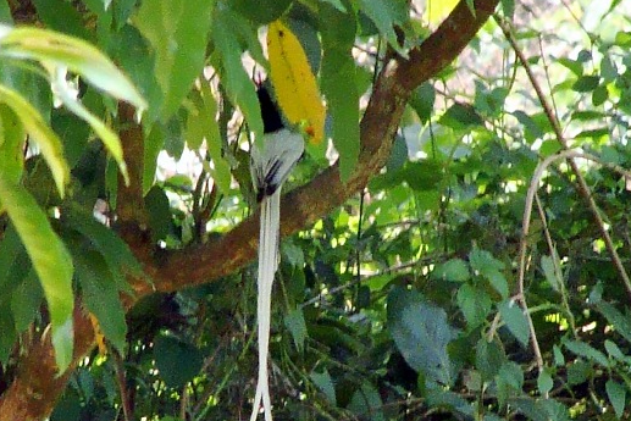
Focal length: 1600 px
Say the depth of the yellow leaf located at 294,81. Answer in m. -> 1.49 m
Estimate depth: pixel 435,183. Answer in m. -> 1.92 m
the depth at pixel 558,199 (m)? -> 1.88 m
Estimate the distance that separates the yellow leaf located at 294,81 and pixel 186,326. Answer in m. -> 0.46 m
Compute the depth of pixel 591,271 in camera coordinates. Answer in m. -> 1.90 m
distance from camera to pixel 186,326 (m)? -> 1.86 m
